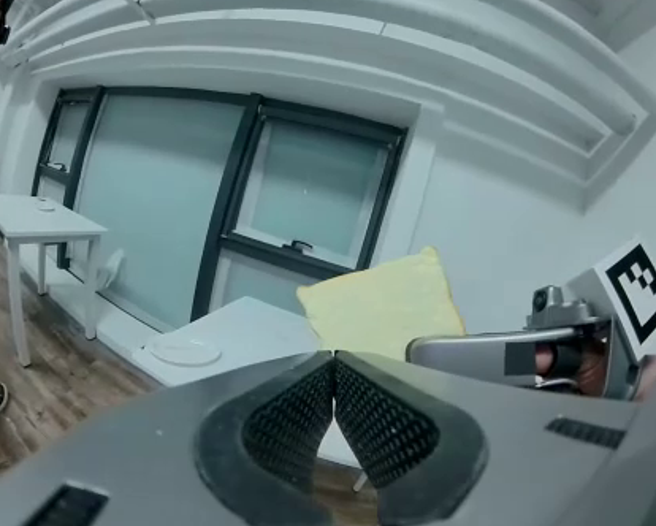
Question: Could you tell me how far apart the surface at (533,373) and the surface at (376,15) really are?
Answer: 1130 millimeters

Question: Any idea how far the surface at (159,68) is from the surface at (263,119)?
Answer: 777 millimeters

Question: distance from camera to the surface at (533,373)?
Answer: 106 millimeters

Question: What is the distance between the surface at (325,200) and the surface at (129,381), measured point to point?
Answer: 1547 millimeters

Question: Which one is closer up, the surface at (376,15) or the surface at (400,265)?
Answer: the surface at (400,265)

